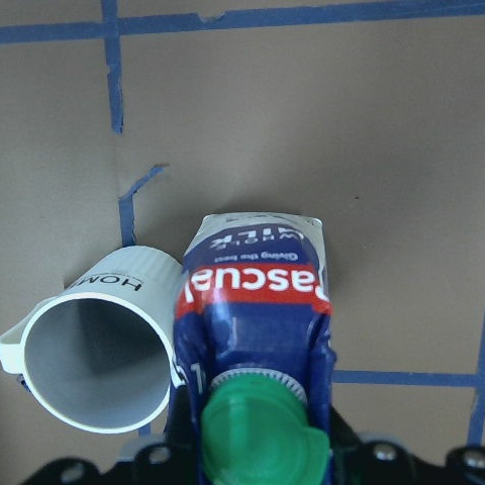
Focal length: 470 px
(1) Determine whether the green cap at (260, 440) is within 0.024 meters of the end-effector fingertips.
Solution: nope
